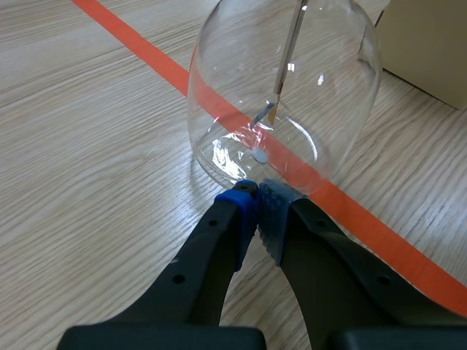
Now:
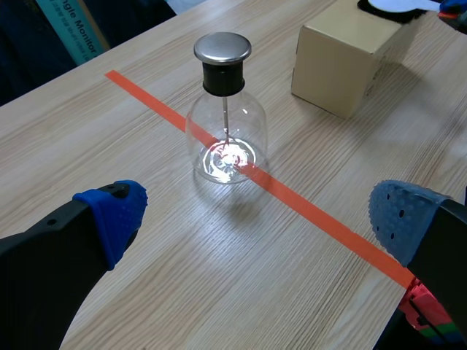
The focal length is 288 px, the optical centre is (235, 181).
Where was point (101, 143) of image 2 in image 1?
[19, 87]
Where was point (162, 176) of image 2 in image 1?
[126, 164]
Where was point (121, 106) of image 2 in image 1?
[75, 35]
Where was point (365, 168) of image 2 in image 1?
out of view
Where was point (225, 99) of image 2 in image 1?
out of view
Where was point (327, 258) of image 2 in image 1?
out of view
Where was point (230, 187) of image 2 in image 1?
hidden
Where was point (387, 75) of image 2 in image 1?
out of view
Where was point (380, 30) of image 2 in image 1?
out of view
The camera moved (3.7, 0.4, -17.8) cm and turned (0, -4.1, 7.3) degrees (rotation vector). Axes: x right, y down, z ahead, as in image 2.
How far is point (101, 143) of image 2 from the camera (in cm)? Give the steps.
Match in image 1: (19, 87)
Lens distortion: small
Corrected for the turn = (19, 87) rotated by (0, 4.1, -7.3) degrees = (40, 117)
Parallax in x = 40 − 101 = -61 px
Pixels from centre = 40 − 235 = -195 px
Depth = (focal length × move right − pixels from centre × move ahead) / parallax = (288 × 3.7 − (-195) × (-17.8)) / (-61) = (1065.6 − 3471) / (-61) = -2405.4 / (-61) = 39.4 cm
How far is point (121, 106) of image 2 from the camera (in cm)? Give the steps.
Match in image 1: (75, 35)
Lens distortion: small
Corrected for the turn = (75, 35) rotated by (0, 4.1, -7.3) degrees = (85, 60)
Parallax in y = 60 − 106 = -46 px
Pixels from centre = 60 − 181 = -121 px
Depth = (focal length × move down − pixels from centre × move ahead) / parallax = (288 × 0.4 − (-121) × (-17.8)) / (-46) = (115.2 − 2153.8) / (-46) = -2038.6 / (-46) = 44.3 cm
